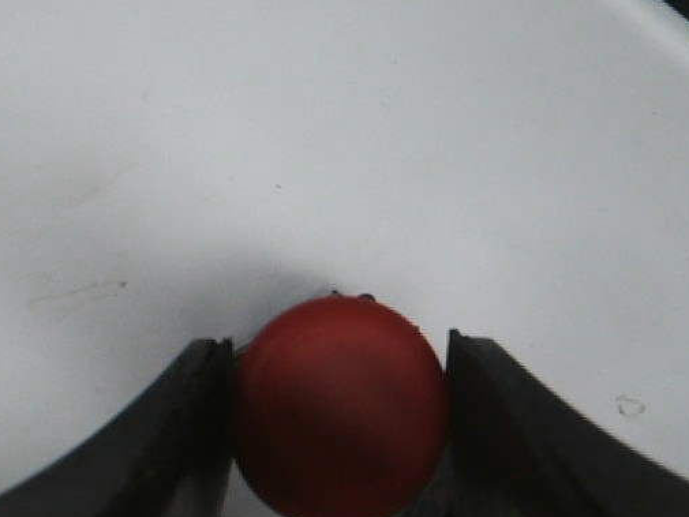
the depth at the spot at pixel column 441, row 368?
0.121 m
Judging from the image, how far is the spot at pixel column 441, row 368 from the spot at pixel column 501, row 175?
0.099 m
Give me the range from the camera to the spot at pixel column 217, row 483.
0.111 m
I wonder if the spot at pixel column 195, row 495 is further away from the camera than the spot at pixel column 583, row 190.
no
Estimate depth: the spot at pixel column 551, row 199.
0.206 m
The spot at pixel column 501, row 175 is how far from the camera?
0.204 m
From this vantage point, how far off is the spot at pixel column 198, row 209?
0.185 m
